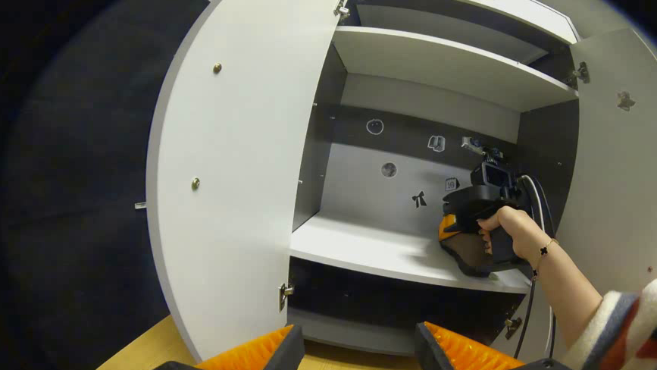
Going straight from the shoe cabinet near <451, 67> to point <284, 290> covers 0.60 m.
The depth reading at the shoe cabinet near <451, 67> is 0.41 m.
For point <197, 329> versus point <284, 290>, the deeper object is point <284, 290>.
